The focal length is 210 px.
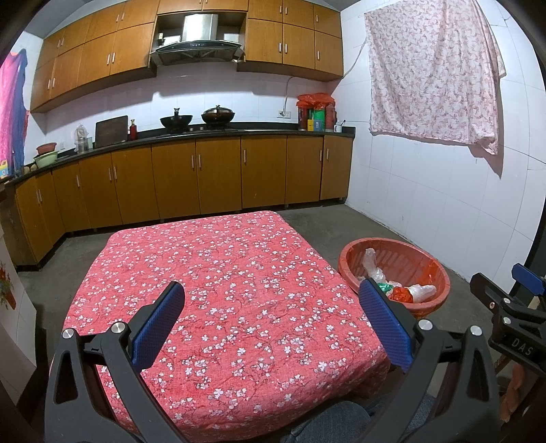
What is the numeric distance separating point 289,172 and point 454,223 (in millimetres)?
1452

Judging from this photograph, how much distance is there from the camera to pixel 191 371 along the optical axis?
19.4 centimetres

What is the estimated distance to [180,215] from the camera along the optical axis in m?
1.703

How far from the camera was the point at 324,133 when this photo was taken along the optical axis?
1.840 meters

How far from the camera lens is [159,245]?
464 millimetres

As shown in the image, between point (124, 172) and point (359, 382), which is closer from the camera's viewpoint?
point (359, 382)

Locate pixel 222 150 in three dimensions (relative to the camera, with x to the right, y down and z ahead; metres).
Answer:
(-0.411, -0.579, 1.609)

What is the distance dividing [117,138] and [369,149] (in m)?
2.495

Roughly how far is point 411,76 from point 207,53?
5.773ft

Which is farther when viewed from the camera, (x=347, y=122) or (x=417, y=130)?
(x=347, y=122)

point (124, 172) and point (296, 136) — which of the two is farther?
point (296, 136)

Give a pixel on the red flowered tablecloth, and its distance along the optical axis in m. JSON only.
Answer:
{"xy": [218, 273], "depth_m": 0.384}

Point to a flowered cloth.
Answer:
(433,72)

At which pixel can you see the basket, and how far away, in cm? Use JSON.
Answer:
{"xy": [430, 269], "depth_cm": 40.9}

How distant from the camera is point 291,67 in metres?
1.715

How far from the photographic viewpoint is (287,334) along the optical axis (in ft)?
0.848

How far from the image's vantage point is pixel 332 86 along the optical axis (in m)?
2.057

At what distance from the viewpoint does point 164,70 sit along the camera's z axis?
1520 millimetres

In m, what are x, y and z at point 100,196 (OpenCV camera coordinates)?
(-1.476, -0.216, 1.339)

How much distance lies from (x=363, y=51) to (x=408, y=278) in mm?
2123
